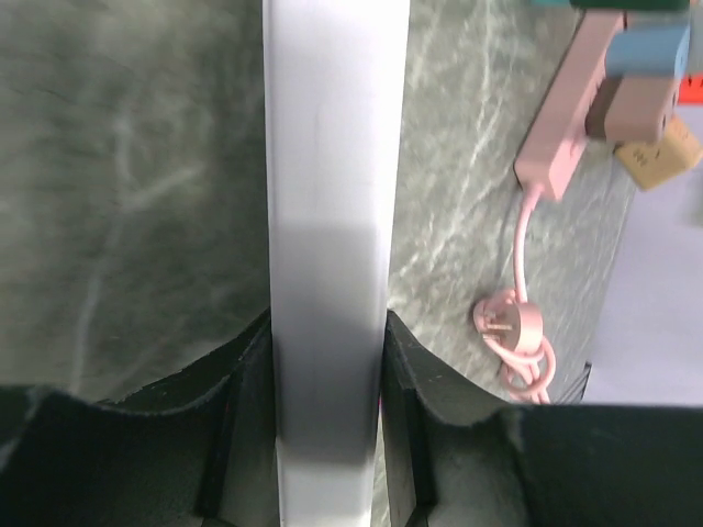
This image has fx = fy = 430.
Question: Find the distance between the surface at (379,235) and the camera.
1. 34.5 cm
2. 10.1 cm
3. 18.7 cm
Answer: 2.

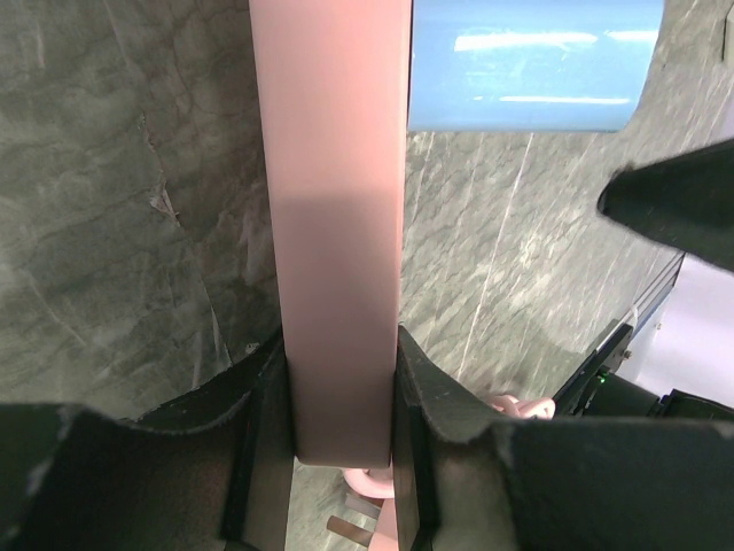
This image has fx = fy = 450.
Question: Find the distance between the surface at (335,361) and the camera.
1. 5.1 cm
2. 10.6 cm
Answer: 2.

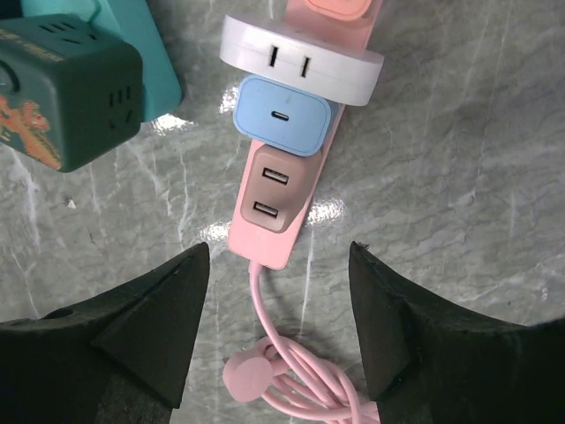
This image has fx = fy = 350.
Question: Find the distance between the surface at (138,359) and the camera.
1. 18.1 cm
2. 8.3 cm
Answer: 2.

